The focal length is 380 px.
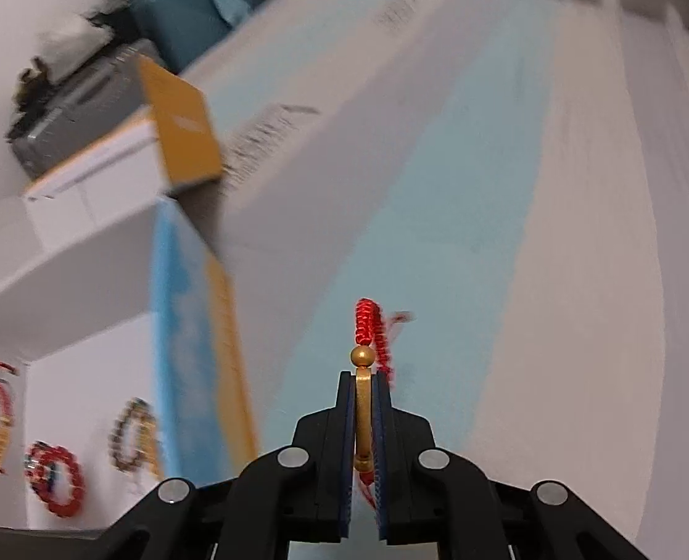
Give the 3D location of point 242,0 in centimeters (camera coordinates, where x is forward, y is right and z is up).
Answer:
(95.7, -34.3, 90.2)

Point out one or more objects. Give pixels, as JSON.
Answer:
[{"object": "thin red cord bracelet", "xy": [369, 320]}]

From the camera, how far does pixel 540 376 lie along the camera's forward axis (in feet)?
0.828

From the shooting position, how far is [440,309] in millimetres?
306

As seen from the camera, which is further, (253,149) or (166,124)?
(253,149)

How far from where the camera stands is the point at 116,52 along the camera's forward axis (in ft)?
2.546

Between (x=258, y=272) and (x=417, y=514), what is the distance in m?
0.329

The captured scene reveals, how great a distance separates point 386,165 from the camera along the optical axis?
1.425 feet

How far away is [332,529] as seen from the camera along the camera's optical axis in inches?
2.35

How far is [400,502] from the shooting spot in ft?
0.205

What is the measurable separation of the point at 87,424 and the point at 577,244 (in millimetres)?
518

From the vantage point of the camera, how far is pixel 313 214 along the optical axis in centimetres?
40.5

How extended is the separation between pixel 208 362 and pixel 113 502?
0.180 meters

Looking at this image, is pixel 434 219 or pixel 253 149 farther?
pixel 253 149

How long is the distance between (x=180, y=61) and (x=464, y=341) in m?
1.060

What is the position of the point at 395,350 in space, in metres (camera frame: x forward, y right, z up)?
(0.292, 0.040, -0.055)

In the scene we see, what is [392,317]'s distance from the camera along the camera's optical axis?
31.1 cm

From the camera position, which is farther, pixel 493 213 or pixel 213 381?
pixel 493 213
